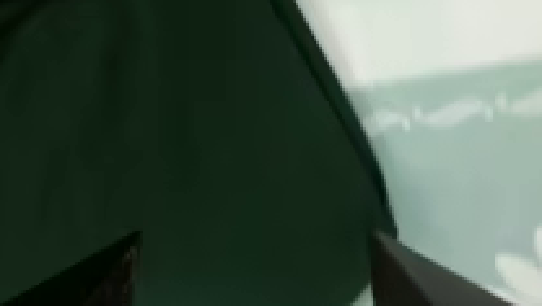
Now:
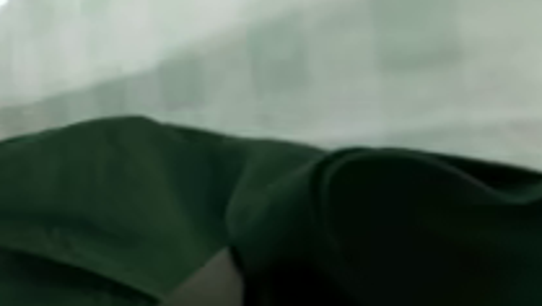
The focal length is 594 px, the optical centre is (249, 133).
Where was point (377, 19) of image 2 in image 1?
out of view
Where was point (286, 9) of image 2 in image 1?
out of view
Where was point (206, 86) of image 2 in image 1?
out of view
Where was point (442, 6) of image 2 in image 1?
out of view
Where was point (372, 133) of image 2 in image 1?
out of view
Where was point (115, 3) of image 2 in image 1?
out of view
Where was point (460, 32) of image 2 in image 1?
out of view
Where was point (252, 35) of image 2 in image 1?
out of view
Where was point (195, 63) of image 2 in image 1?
out of view
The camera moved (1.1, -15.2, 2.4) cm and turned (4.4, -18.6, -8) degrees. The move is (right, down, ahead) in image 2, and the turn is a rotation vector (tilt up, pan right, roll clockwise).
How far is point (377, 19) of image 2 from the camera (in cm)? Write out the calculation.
In image 1: out of view, so can't triangulate
Depth by eye: about 26.1 cm
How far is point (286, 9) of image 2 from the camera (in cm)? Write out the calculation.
In image 1: out of view, so can't triangulate
Depth by eye: about 29.5 cm
